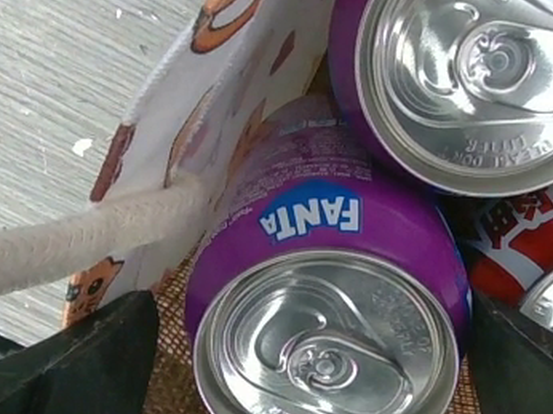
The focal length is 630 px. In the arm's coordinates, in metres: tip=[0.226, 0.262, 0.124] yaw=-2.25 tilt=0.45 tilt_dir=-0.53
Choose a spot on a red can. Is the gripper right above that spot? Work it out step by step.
Red can: at (512, 238)
Spot straight below the gripper: (308, 306)
Error right in the image ≈ 0.047 m
Error up in the image ≈ 0.016 m
Image right, in the arm's axes = (cos(yaw), sin(yaw)) = (cos(-2.25), sin(-2.25)) = (-0.628, -0.778)
Image up, in the arm's axes = (-sin(yaw), cos(yaw)) = (0.778, -0.628)
Move = error right · image right + error up · image up = 0.047 · (-0.628, -0.778) + 0.016 · (0.778, -0.628) = (-0.017, -0.047) m
Target = tip + move = (0.226, 0.262) + (-0.017, -0.047) = (0.209, 0.215) m
Length of the move = √((-0.017)² + (-0.047)²) = 0.050 m
Lined up (within 0.02 m)? 0.050 ≥ 0.02, so no
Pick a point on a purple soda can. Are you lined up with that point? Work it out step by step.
Purple soda can: at (491, 23)
Spot straight below the gripper: (308, 306)
Error right in the image ≈ 0.035 m
Error up in the image ≈ 0.065 m
Image right, in the arm's axes = (cos(yaw), sin(yaw)) = (cos(-2.25), sin(-2.25)) = (-0.628, -0.778)
Image up, in the arm's axes = (-sin(yaw), cos(yaw)) = (0.778, -0.628)
Move = error right · image right + error up · image up = 0.035 · (-0.628, -0.778) + 0.065 · (0.778, -0.628) = (0.029, -0.068) m
Target = tip + move = (0.226, 0.262) + (0.029, -0.068) = (0.255, 0.194) m
Length of the move = √(0.029² + (-0.068)²) = 0.074 m
Lined up (within 0.02 m)? 0.074 ≥ 0.02, so no
